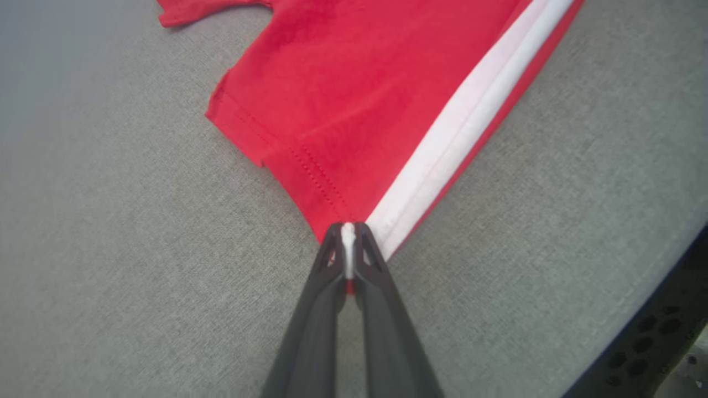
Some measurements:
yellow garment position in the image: not in view
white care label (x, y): no white care label in view
